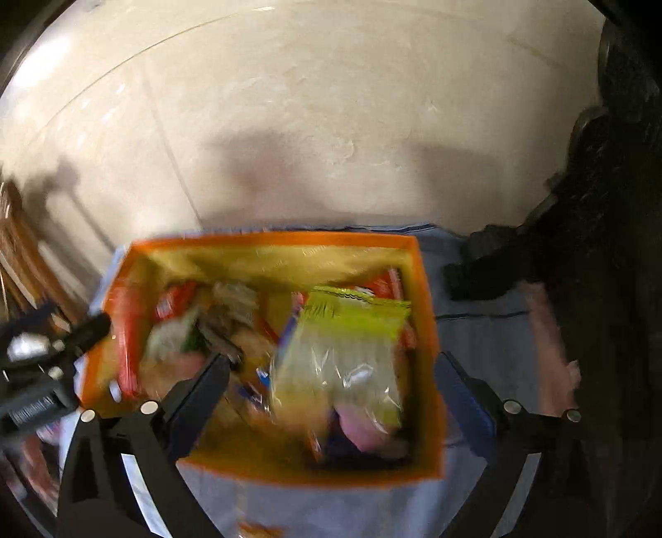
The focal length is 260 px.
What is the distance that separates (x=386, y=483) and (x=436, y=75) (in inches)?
13.52

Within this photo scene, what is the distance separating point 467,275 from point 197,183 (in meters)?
0.363

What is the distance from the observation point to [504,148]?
21.5 centimetres

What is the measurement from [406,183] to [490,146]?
11.4cm

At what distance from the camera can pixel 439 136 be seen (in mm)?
221

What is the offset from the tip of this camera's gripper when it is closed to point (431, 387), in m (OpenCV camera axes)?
(0.073, 0.043, 0.039)

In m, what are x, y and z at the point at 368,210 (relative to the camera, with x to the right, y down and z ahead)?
(0.046, -0.088, 0.310)

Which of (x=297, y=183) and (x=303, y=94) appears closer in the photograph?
(x=303, y=94)

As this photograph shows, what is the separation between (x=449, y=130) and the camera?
0.213 meters

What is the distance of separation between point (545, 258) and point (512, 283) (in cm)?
5.8

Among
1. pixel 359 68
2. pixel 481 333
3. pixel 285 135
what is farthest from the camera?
pixel 481 333

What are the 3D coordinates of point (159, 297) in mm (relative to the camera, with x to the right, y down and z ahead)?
(-213, 21, 263)

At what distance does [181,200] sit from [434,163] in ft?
1.088

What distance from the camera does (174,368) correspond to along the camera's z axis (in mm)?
208

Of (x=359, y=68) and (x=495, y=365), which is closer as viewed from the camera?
(x=359, y=68)

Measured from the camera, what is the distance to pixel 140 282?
23.7 centimetres

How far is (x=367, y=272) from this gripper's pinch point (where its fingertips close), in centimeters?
14.2

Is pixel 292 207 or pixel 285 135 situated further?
pixel 292 207

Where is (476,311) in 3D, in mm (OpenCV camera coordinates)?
(193, 40, 300)

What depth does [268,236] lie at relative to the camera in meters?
0.232

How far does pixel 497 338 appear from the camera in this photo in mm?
276

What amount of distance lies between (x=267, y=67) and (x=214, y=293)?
25.5 centimetres

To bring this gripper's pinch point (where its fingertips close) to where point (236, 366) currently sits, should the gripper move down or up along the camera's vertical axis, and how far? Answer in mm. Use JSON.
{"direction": "down", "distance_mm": 50}

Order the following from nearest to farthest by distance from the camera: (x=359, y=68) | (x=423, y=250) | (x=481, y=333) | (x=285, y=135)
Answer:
(x=359, y=68)
(x=285, y=135)
(x=481, y=333)
(x=423, y=250)

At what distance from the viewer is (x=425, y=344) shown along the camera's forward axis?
18.8 cm

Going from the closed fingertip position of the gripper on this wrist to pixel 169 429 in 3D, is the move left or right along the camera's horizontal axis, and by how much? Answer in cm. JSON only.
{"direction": "left", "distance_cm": 5.0}

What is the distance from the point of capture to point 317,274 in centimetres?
26.6
